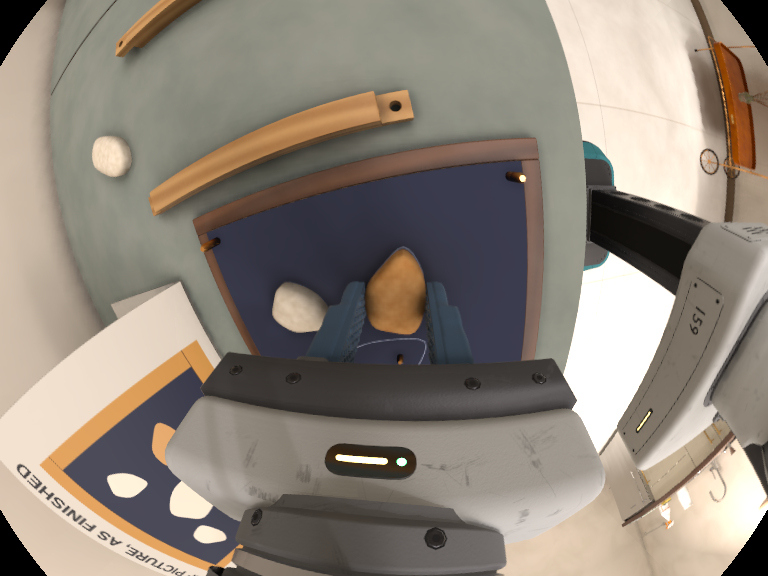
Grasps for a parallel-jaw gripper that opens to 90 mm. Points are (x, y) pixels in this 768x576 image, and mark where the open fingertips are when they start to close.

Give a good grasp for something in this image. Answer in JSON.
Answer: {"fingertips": [[111, 181], [118, 125]]}

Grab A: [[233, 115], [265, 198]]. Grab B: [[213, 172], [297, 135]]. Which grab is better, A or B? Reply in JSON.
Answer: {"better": "A", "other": "too_narrow"}

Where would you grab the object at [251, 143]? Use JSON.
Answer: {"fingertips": [[241, 128], [254, 182]]}

